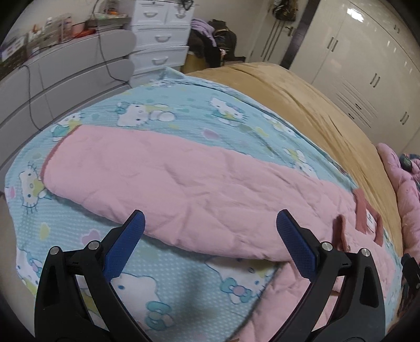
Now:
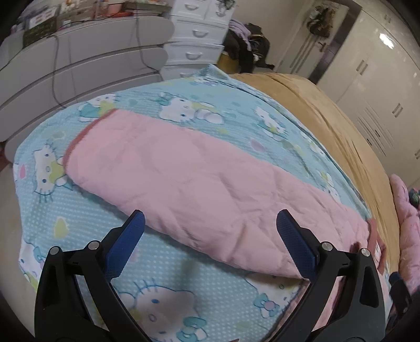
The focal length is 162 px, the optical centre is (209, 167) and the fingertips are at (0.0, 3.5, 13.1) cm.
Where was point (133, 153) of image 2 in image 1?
[90, 159]
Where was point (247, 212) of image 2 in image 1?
[194, 196]
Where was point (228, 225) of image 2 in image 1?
[170, 209]
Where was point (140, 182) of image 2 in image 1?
[95, 181]
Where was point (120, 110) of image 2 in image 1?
[83, 126]
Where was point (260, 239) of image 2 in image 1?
[205, 219]
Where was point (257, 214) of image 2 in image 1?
[205, 196]
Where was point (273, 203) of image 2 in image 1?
[223, 185]
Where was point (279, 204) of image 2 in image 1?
[231, 185]
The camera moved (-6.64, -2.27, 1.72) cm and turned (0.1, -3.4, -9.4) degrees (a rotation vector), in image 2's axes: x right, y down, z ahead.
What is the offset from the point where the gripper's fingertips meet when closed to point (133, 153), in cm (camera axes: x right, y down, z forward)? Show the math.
Same point in image 1: (90, 159)
Lens distortion: too large to triangulate
Depth by eye ~ 18.5 cm
Right of the camera ~ -9.5 cm
Down from the camera ~ -1.7 cm
Offset = (right, down, depth) - fingertips = (-9.5, -1.7, 18.5) - (0.0, 3.5, 13.1) = (-9.5, -5.2, 5.4) cm
Between the fingers? no
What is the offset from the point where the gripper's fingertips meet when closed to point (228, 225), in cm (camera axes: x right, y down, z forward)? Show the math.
Same point in image 1: (170, 209)
Lens distortion: small
With the camera's turn undone = (170, 209) rotated by (-0.1, 3.4, 9.4) degrees = (174, 203)
Parallax in x = 174 - 228 = -54 px
Pixels from centre = 174 - 209 = -35 px
Depth = (focal length * move right - pixels from centre * move ahead) / parallax = (162 * (-6.64) - (-35) * 1.72) / (-54) = (-1075.68 - (-60.2)) / (-54) = -1015.48 / (-54) = 18.8 cm
Right of the camera ~ 2.3 cm
Down from the camera ~ 7.1 cm
Offset = (right, down, depth) - fingertips = (2.3, 7.1, 18.8) - (0.0, 3.5, 13.1) = (2.3, 3.6, 5.7) cm
Between the fingers? no
